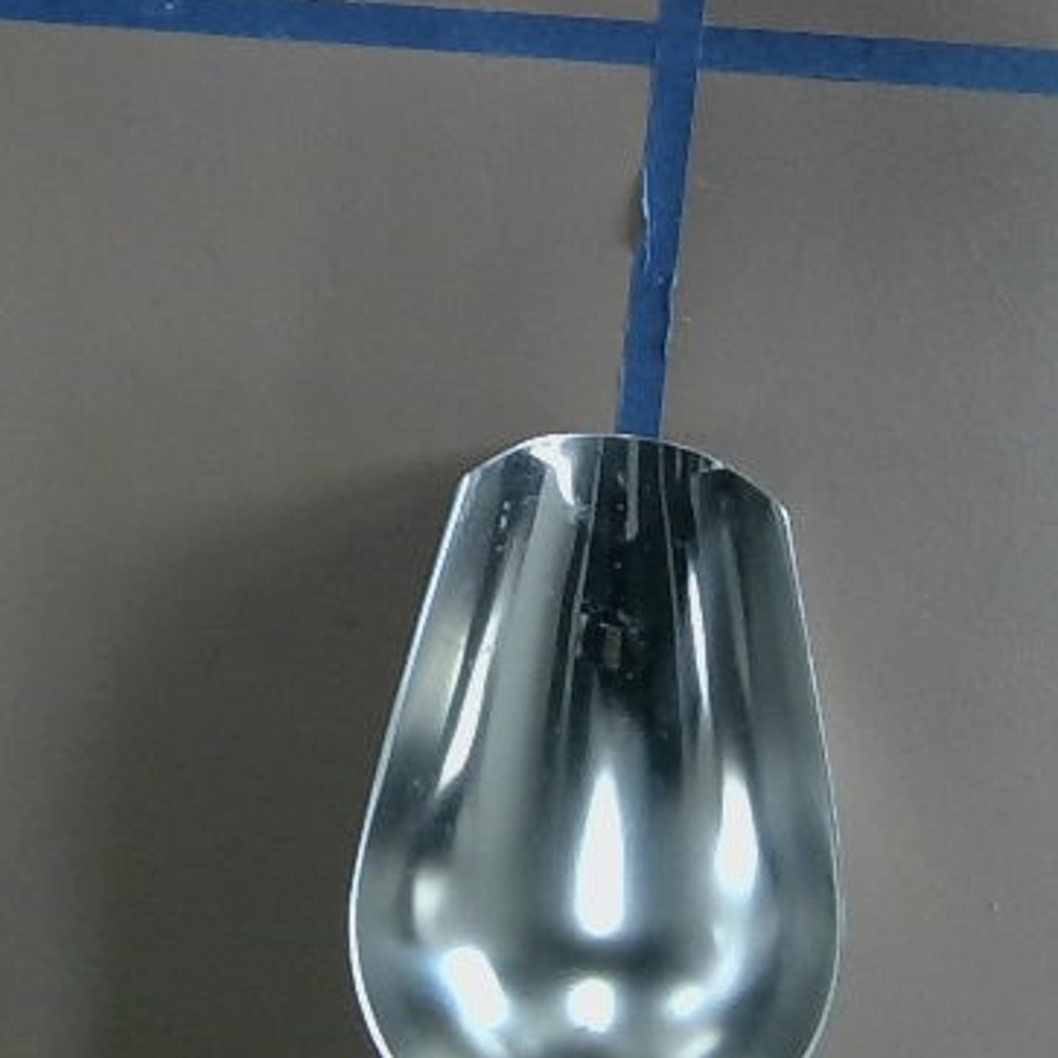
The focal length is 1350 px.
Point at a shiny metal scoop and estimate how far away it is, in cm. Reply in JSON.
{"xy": [601, 922], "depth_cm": 27.7}
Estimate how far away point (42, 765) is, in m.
0.315
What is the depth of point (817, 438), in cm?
30.0
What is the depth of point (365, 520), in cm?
30.9
